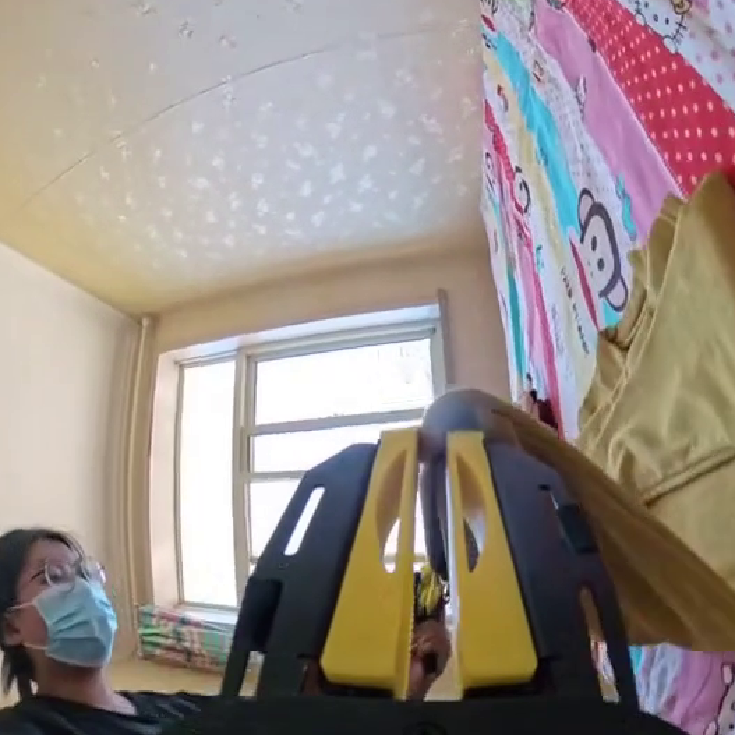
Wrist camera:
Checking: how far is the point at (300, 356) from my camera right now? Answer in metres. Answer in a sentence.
In camera coordinates, the point at (300, 356) has a depth of 2.819 m.
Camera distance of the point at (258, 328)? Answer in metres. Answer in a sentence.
From the lens, the point at (258, 328) is about 2.726 m away.
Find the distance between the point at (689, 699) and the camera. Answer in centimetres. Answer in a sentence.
Seen from the camera, the point at (689, 699) lies at a depth of 20.0 cm.
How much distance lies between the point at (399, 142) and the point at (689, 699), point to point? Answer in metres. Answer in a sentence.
The point at (689, 699) lies at a distance from the point at (399, 142) of about 2.004 m.
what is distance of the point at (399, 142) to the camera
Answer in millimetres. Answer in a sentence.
The point at (399, 142) is at a depth of 1661 mm.
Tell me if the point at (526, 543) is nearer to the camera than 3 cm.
no
